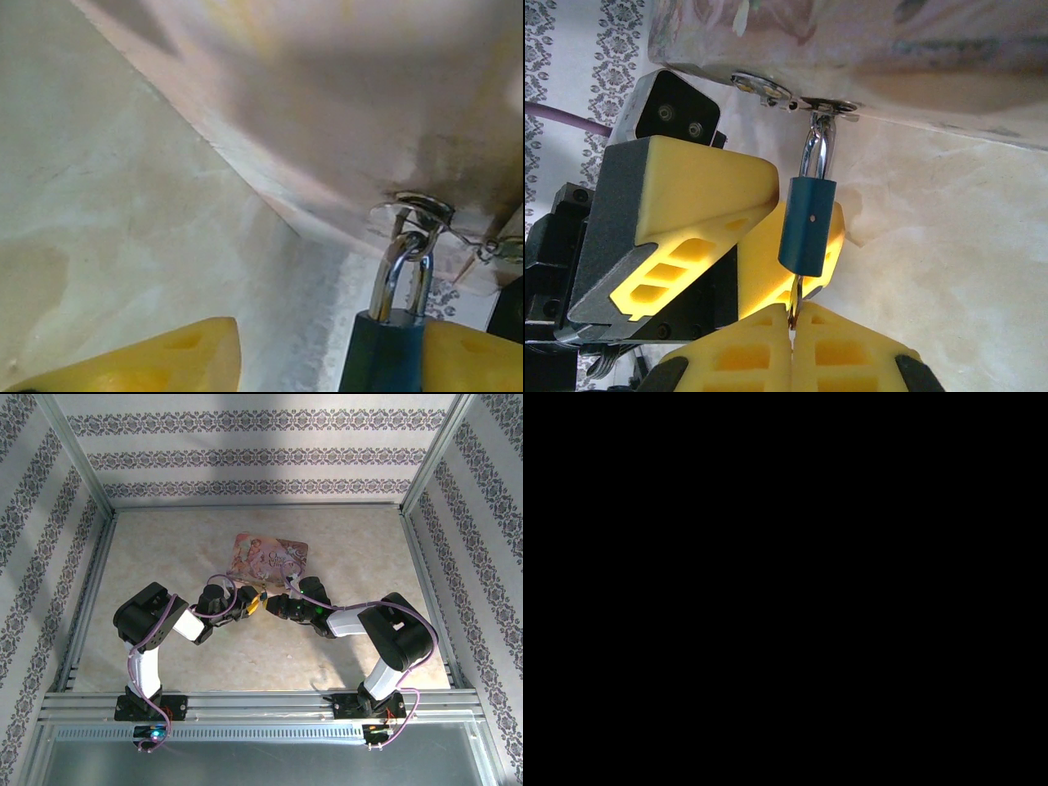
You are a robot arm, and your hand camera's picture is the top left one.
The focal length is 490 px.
The padlock seen at (387, 379), relative to the gripper: left side or right side?
Answer: Right.
